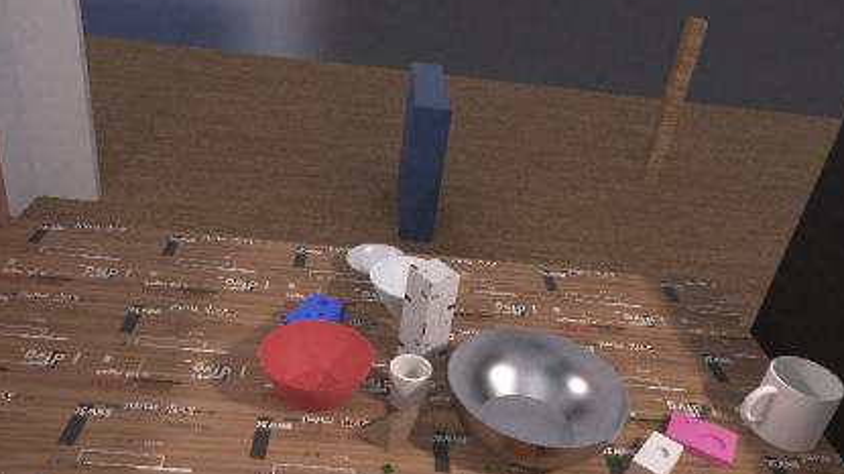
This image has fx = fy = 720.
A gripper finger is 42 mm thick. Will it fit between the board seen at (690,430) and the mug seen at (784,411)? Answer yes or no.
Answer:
no
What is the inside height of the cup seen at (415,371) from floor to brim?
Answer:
approx. 48 mm
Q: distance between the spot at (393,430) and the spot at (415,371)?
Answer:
approx. 114 mm
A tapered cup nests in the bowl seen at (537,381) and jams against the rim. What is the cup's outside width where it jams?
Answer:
approx. 212 mm
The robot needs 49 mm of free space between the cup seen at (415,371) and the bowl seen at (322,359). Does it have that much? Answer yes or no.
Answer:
no
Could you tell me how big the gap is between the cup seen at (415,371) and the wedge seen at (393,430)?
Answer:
approx. 17 mm
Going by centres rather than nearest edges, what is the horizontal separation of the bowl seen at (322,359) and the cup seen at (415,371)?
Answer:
approx. 117 mm
